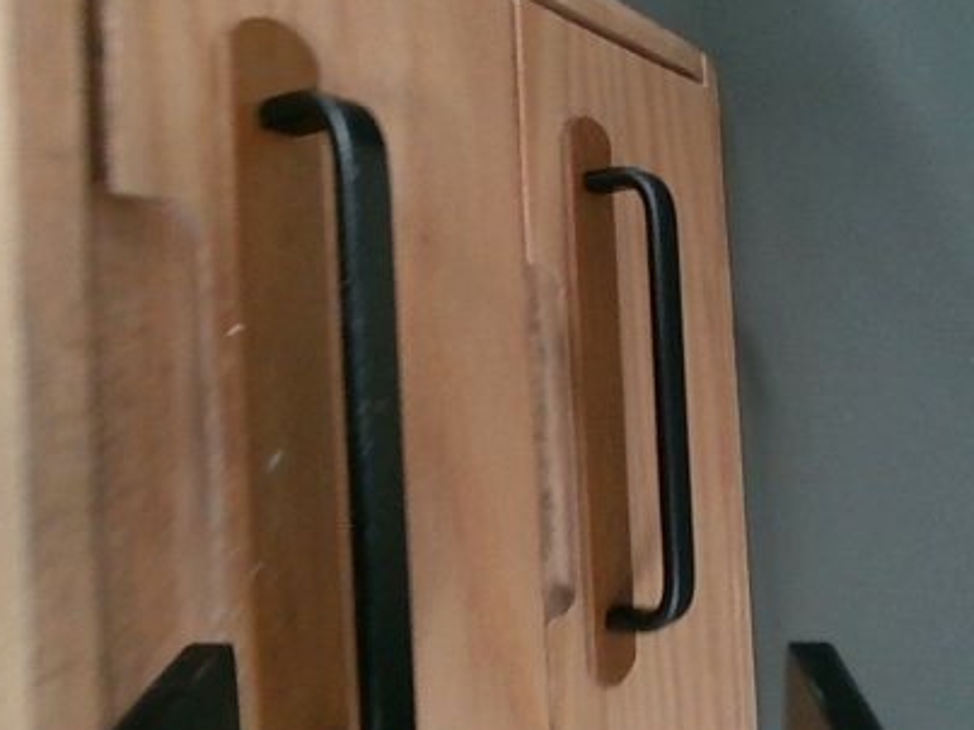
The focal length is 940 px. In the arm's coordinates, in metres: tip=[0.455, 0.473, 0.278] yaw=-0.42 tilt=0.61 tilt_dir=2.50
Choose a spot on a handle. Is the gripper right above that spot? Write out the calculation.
Handle: at (368, 296)
Spot straight below the gripper: (926, 455)
Offset right in the picture ≈ -0.048 m
Offset up in the picture ≈ 0.064 m
Picture right, in the arm's axes = (cos(yaw), sin(yaw)) = (cos(-0.42), sin(-0.42)) = (0.913, -0.408)
Picture up, in the arm's axes = (-sin(yaw), cos(yaw)) = (0.408, 0.913)
Move = offset right × picture right + offset up × picture up = -0.048 × (0.913, -0.408) + 0.064 × (0.408, 0.913) = (-0.018, 0.078) m
Target = tip + move = (0.455, 0.473) + (-0.018, 0.078) = (0.437, 0.551) m
Length of the move = √((-0.018)² + 0.078²) = 0.080 m
Lined up (within 0.02 m)? 0.080 ≥ 0.02, so no
